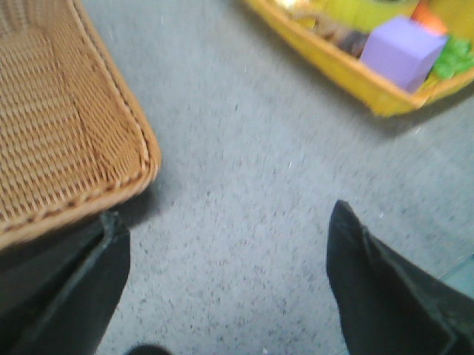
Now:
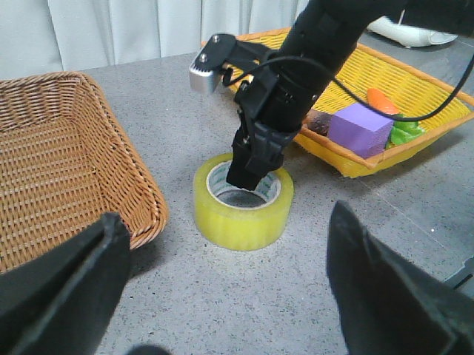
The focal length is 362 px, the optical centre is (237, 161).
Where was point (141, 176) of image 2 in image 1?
[127, 107]
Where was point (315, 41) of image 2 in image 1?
moved
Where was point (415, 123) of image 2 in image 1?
[467, 48]
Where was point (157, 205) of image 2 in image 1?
[146, 146]
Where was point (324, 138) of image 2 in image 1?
[356, 62]
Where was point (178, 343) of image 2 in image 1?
[174, 313]
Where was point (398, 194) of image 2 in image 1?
[438, 134]
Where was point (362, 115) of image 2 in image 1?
[407, 33]
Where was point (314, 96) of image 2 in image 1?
moved
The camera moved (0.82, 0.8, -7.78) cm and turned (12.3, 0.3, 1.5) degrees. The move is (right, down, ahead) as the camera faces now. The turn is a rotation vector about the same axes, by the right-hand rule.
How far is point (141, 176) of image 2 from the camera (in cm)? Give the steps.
Same point in image 1: (127, 107)
Lens distortion: small
Corrected for the turn = (127, 107) rotated by (-12.3, -0.3, -1.5) degrees = (125, 188)
Disparity in x = 125 - 141 = -16 px
Pixels from centre = 125 - 237 = -112 px
Depth = (focal length · move right - pixels from centre · move ahead) / disparity = (362 · 0.82 - (-112) · (-7.78)) / (-16) = (296.84 - 871.36) / (-16) = -574.52 / (-16) = 35.9 cm
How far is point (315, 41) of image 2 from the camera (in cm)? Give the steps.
Same point in image 1: it moved, so can't triangulate
Depth ≈ 29.0 cm
